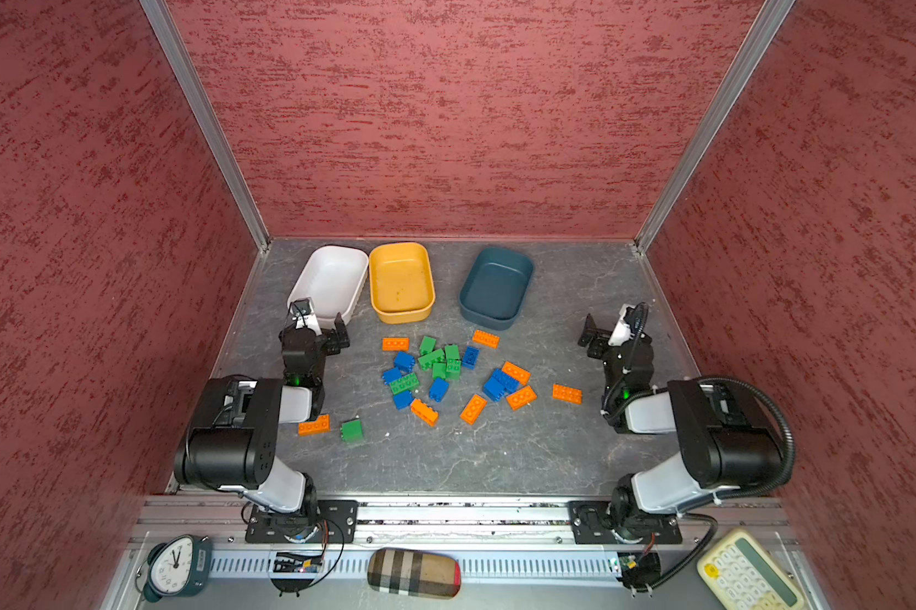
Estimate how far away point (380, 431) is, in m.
0.866
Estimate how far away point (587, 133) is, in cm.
99.2
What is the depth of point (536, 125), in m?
0.971
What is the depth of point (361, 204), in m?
1.166
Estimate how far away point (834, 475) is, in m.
0.674
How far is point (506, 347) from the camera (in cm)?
100.7
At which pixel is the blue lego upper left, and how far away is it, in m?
(403, 361), 0.959 m
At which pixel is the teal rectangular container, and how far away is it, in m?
(492, 291), 1.135 m
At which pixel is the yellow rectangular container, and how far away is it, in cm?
(401, 291), 110.6 cm
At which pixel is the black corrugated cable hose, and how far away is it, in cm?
(790, 445), 42.6 cm
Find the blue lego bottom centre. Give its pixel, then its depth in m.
(438, 389), 0.931 m
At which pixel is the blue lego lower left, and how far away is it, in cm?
(401, 401), 90.9 cm
